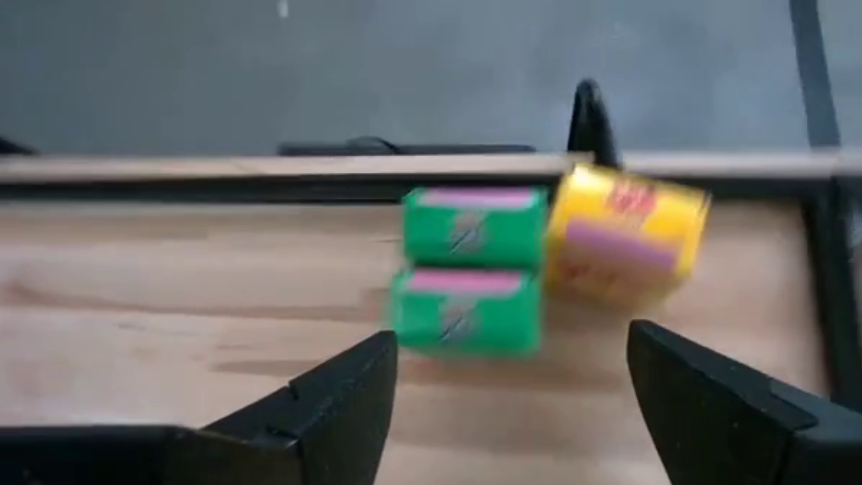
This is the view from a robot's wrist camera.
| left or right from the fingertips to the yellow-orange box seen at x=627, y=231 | right |
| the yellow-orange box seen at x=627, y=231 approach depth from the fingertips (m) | 0.125 |
